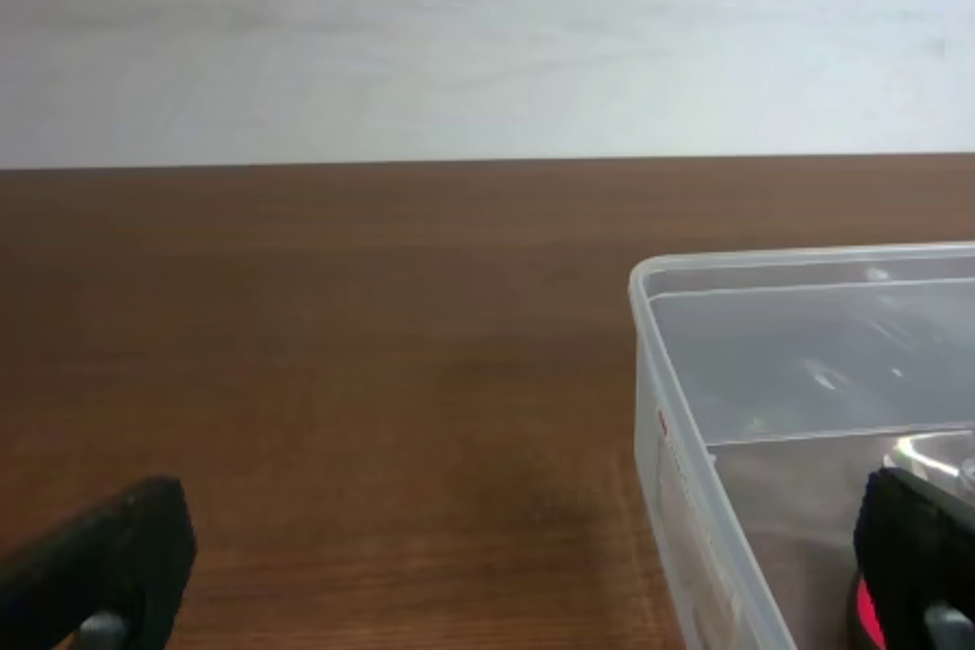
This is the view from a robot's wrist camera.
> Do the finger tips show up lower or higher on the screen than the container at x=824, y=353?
In the picture, the finger tips appear lower than the container at x=824, y=353.
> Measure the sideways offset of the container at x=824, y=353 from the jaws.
Roughly 13.2 centimeters right for the container.
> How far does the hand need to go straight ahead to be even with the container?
19.3 centimeters more.
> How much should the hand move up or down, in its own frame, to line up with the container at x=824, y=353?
The gripper should go 10.3 centimeters down.
